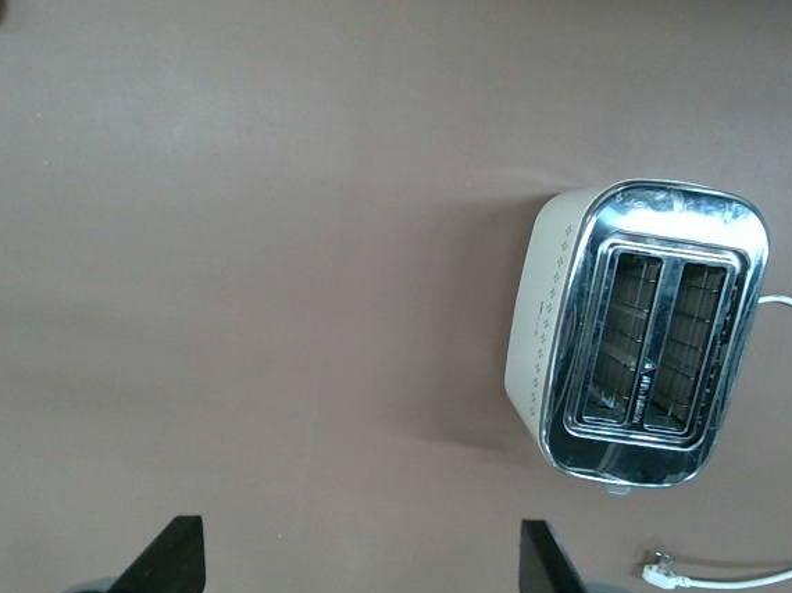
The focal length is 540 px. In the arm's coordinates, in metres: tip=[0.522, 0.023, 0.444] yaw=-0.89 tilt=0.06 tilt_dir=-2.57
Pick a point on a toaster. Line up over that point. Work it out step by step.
Toaster: pixel (644, 271)
Going straight down, the gripper lands at: (391, 317)
Offset right in the image ≈ 0.209 m
Offset up in the image ≈ 0.059 m
Image right, in the arm's axes = (cos(yaw), sin(yaw)) = (cos(-0.89), sin(-0.89)) = (0.629, -0.777)
Image up, in the arm's axes = (-sin(yaw), cos(yaw)) = (0.777, 0.629)
Move = offset right × image right + offset up × image up = 0.209 × (0.629, -0.777) + 0.059 × (0.777, 0.629) = (0.177, -0.125) m
New position = tip + move = (0.522, 0.023) + (0.177, -0.125) = (0.699, -0.102) m
Length of the move = √(0.177² + (-0.125)²) = 0.217 m
Lined up before the move (within 0.02 m)? 0.217 ≥ 0.02, so no
